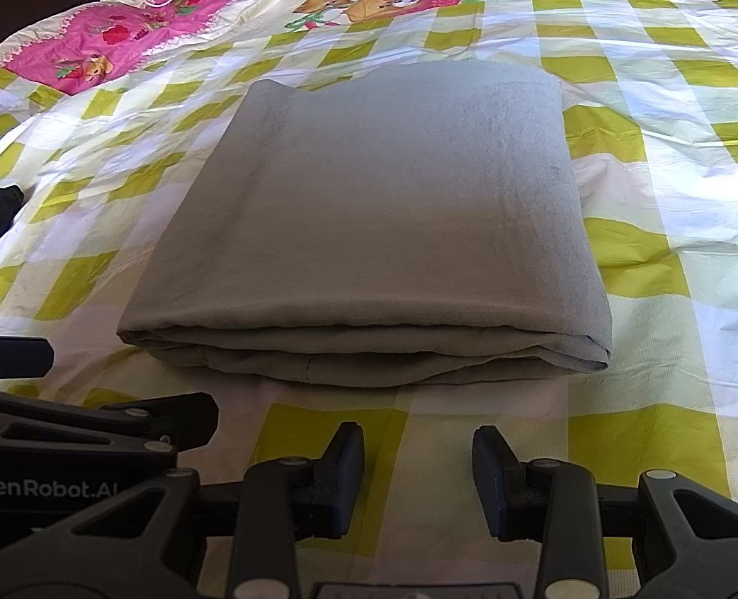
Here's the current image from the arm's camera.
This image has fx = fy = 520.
Seen from the camera, which is farther off, point <694, 459> or point <640, 345>?
Answer:
Point <640, 345>.
Pick the farther one: point <365, 351> or point <392, 207>.
Answer:
Point <392, 207>.
Judging from the image, how far is point <365, 351> from point <255, 259> in cm?
Answer:
6.5 cm.
What's the range from the camera to point <255, 259> in cm?
Answer:
21.5 cm.
dist point <625, 187> to point <694, 459> in cm?
Answer:
15.8 cm.
How far is it from point <640, 345> over to point <122, 360> in cm?
Answer:
23.2 cm.
Point <122, 360>: more than 20 cm from the lens or not?
Answer:
Yes.
